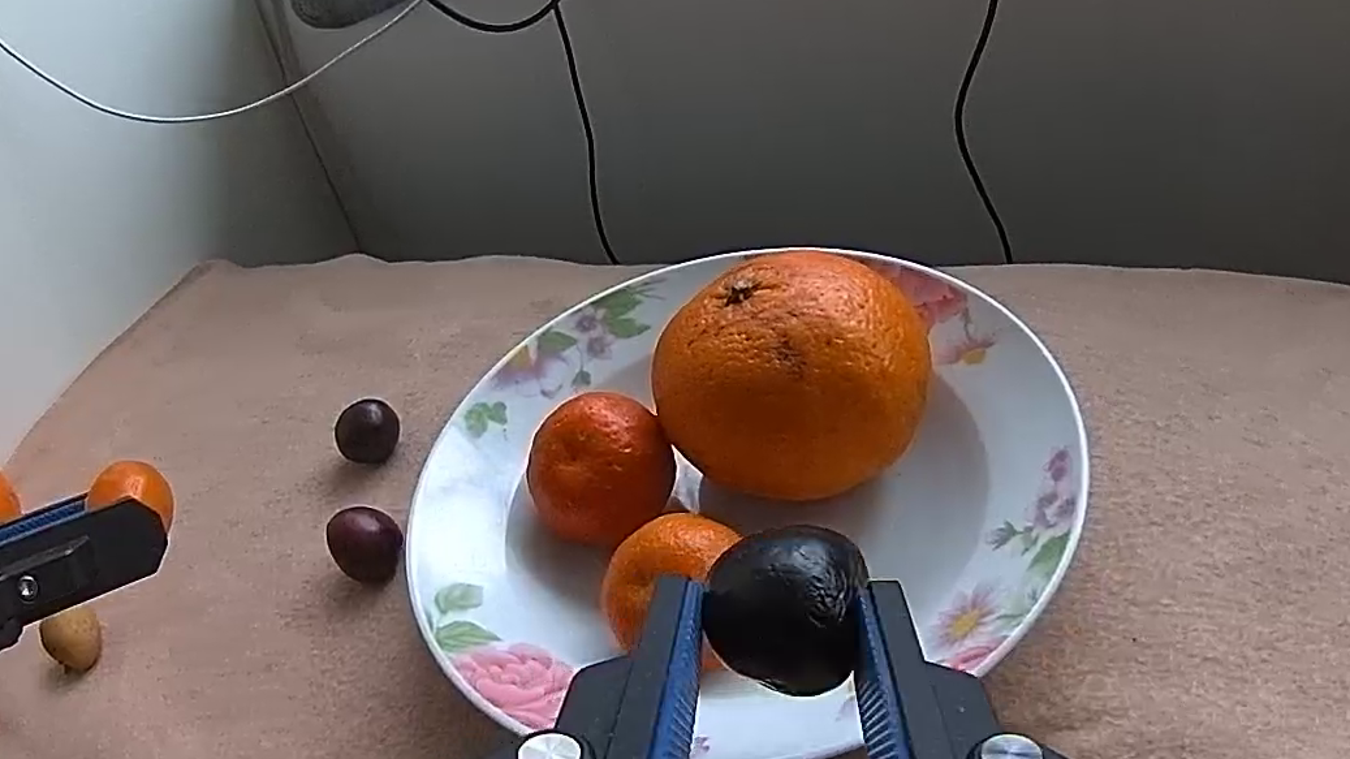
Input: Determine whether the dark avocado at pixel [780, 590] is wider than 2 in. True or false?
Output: False.
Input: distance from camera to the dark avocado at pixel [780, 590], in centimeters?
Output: 11.4 cm.
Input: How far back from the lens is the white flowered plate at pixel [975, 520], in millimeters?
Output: 192 mm.
